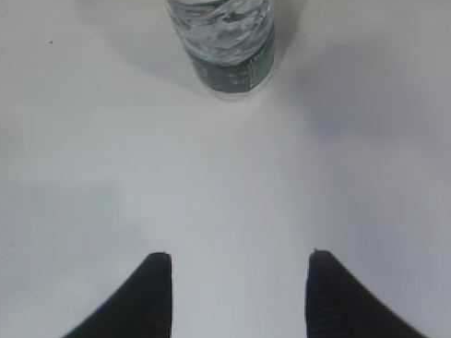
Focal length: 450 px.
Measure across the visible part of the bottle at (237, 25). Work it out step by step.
Actual size ~ 5.7 cm
Edge pixels: (175, 29), (273, 24)
Size in the image = sqrt((273 - 175)**2 + (29 - 24)**2) = 98 px
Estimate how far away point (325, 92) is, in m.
0.34
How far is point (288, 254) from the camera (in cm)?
32.1
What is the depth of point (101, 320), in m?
0.08
